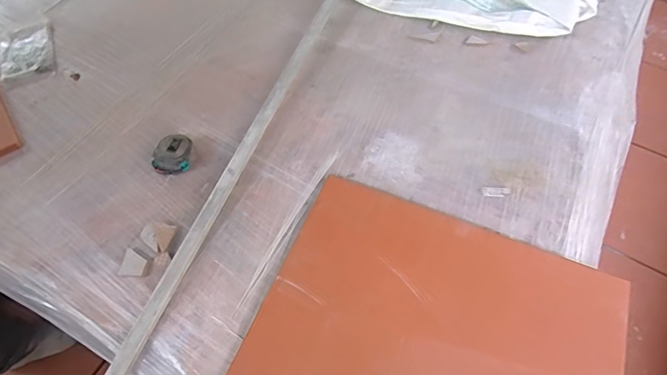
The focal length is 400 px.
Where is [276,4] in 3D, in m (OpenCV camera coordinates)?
(-0.134, -0.435, 0.961)

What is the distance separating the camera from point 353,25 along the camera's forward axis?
93.1cm

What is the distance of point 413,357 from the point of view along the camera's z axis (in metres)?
0.568

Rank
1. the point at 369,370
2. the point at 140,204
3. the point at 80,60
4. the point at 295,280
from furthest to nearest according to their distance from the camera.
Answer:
the point at 80,60
the point at 140,204
the point at 295,280
the point at 369,370

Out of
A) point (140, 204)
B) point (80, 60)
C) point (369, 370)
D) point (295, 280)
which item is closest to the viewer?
point (369, 370)

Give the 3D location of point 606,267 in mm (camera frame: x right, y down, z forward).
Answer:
(946, 278, 1400)

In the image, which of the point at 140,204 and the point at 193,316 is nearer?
the point at 193,316

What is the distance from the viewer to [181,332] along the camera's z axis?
0.599 meters

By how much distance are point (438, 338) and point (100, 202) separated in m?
0.602

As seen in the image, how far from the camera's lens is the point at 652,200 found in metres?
1.517

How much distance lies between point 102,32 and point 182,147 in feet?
1.417

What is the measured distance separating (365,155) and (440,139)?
0.482 feet

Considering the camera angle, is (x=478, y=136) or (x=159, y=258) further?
(x=478, y=136)

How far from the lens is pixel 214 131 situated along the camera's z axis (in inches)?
31.20

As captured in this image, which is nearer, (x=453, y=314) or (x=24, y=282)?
(x=453, y=314)

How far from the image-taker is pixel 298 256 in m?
0.634

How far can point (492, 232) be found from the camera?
0.651 m

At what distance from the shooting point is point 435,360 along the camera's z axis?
1.855 ft

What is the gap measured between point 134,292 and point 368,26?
28.67 inches

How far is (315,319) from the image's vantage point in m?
0.590

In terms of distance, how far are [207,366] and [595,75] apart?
3.021 feet

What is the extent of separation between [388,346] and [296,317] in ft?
0.456

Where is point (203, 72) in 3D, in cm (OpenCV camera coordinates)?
(-27.4, -24.2, 85.0)
